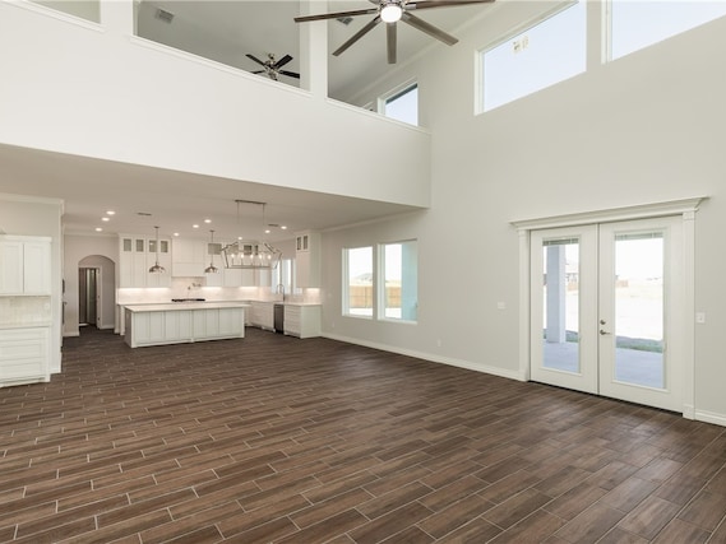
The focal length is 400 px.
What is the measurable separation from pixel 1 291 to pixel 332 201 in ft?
16.4

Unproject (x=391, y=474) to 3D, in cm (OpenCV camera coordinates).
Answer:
(21, 156, 305)

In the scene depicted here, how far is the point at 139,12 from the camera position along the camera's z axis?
629cm

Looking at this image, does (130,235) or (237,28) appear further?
(130,235)

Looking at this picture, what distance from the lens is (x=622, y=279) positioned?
501 cm

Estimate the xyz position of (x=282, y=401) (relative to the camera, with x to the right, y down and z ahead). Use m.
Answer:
(-1.00, 1.60, 4.82)

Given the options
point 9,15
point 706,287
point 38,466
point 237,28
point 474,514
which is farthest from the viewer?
point 237,28

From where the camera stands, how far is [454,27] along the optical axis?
268 inches

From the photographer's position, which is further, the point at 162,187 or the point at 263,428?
the point at 162,187

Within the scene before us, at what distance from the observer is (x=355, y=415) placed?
434cm

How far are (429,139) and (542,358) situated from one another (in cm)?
423

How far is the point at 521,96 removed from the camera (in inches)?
241

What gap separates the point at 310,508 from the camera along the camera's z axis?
2.56 meters

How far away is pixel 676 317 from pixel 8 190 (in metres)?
8.94

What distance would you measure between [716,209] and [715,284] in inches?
30.8

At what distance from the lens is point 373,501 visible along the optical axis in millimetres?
2678

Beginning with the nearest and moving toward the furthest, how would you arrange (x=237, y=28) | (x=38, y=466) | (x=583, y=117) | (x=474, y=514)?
(x=474, y=514)
(x=38, y=466)
(x=583, y=117)
(x=237, y=28)

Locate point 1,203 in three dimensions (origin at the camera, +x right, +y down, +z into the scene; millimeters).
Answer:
(-5554, -1061, 5813)

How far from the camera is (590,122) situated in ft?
17.4

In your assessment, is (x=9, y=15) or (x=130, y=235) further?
(x=130, y=235)

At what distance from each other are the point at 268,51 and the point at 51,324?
611 centimetres

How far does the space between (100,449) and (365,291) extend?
636 centimetres

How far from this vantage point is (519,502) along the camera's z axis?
2722 mm
